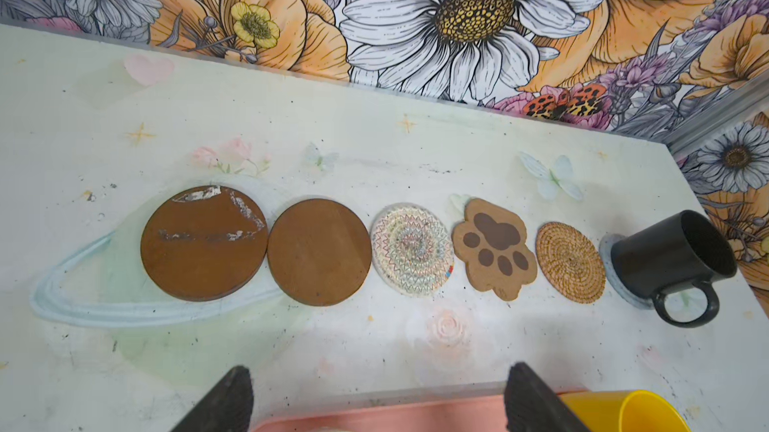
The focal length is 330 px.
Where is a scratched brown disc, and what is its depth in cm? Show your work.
Location: (203, 247)
Edges: (174, 196), (235, 290)
Span in the image = sqrt((235 - 174)^2 + (290 - 196)^2) = 112 px
True span ≈ 10.8 cm
Depth = focal length * true span / span in the image = 330 * 10.8 / 112 = 31.8 cm
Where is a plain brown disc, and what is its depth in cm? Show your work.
Location: (319, 242)
Edges: (319, 199), (319, 305)
Span in the image = 305 - 199 = 106 px
True span ≈ 10.8 cm
Depth = focal length * true span / span in the image = 330 * 10.8 / 106 = 33.6 cm
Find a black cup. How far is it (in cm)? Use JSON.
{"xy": [678, 255], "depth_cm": 39.5}
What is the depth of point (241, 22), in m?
0.432
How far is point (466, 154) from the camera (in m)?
0.498
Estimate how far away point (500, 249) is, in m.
0.427
